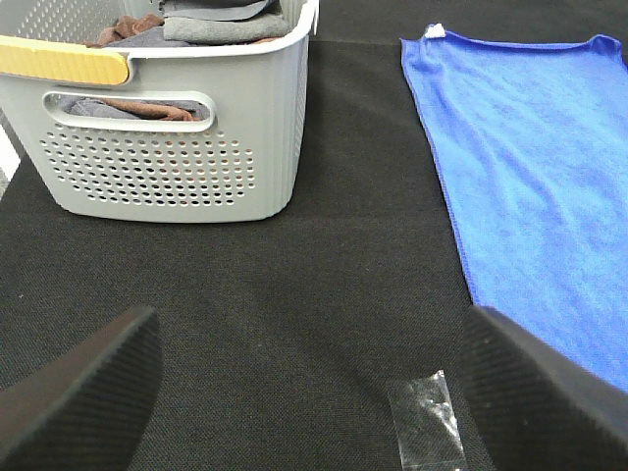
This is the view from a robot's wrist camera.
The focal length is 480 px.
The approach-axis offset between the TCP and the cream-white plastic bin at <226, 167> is 28.5 cm.
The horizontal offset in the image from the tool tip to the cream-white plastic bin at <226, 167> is 6.7 cm left.
